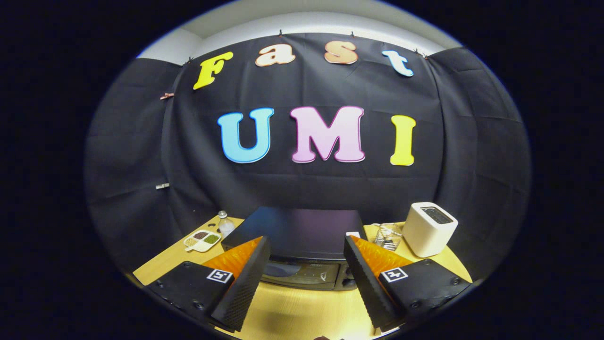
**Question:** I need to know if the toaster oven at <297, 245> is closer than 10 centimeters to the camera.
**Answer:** Nope.

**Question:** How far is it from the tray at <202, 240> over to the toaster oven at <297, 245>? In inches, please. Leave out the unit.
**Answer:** 18.2

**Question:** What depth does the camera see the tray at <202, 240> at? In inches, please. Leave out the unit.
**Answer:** 18.4

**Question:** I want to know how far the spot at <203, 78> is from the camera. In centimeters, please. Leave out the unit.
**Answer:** 64.8

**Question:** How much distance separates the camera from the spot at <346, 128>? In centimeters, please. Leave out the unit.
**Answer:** 71.6

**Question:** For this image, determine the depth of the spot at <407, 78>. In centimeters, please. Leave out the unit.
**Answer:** 63.3

